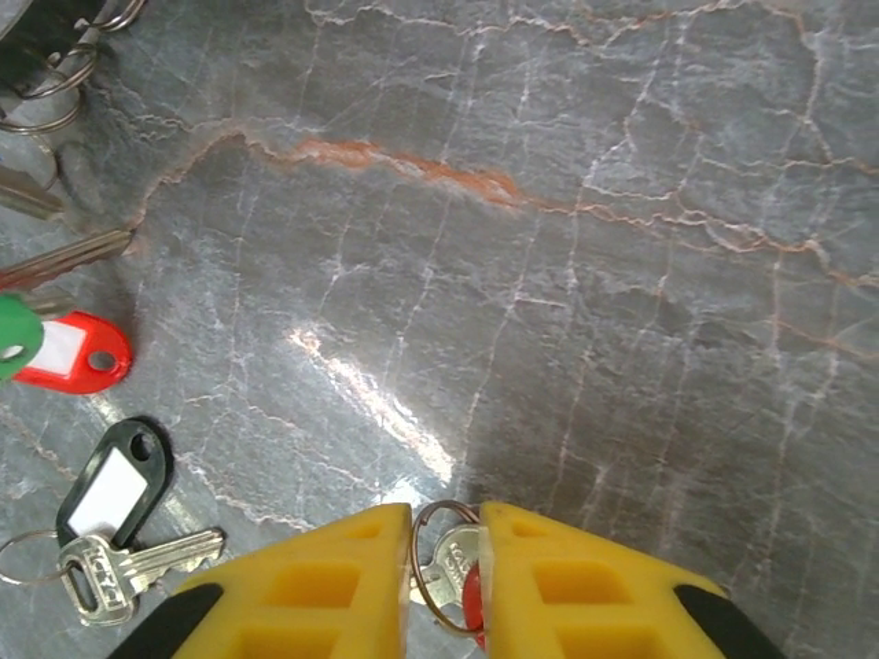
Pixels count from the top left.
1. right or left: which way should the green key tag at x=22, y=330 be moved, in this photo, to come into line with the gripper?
Right.
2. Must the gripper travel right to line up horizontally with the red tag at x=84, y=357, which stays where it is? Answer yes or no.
No.
